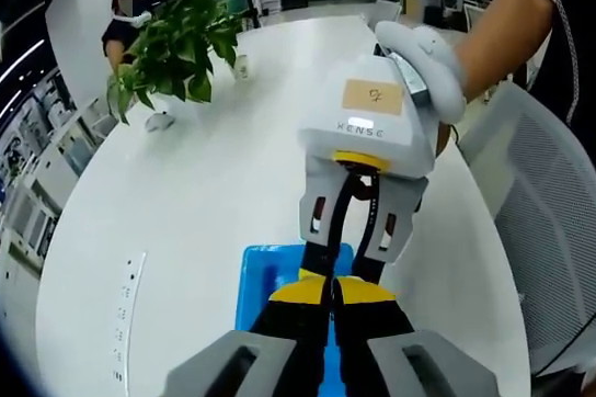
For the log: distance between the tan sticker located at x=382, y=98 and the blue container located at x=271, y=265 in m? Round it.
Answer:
0.25 meters
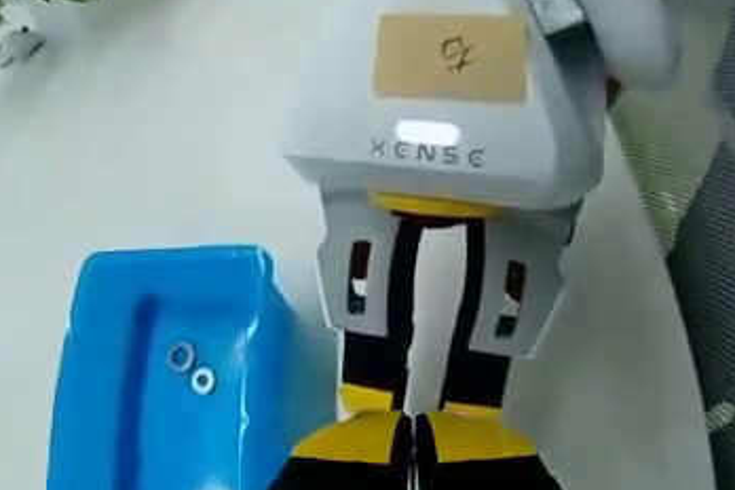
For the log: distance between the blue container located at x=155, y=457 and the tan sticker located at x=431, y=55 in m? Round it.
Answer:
0.25 meters
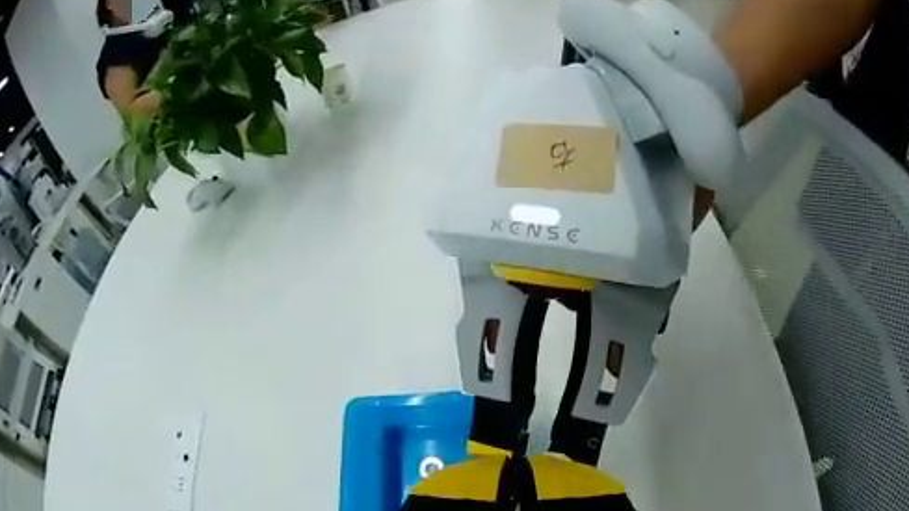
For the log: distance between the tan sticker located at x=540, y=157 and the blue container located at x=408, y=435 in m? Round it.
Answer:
0.26 meters
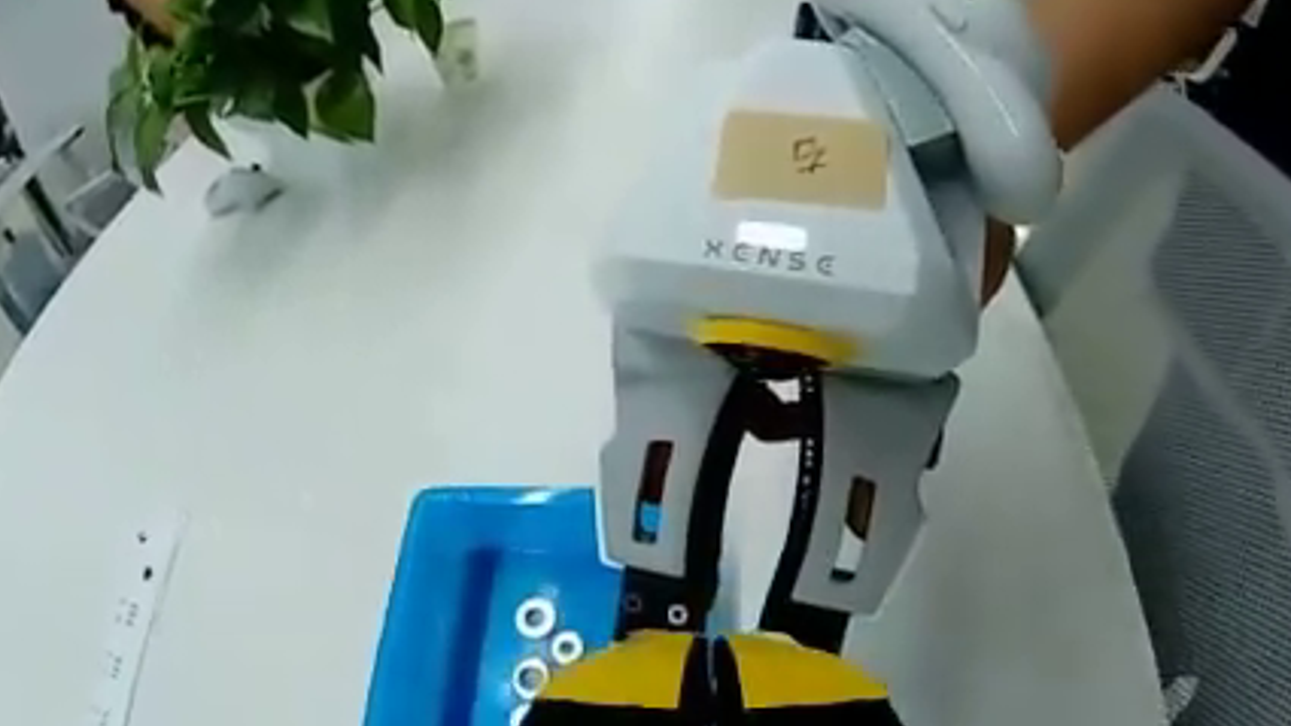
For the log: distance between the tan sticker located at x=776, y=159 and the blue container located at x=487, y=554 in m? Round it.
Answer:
0.27 meters
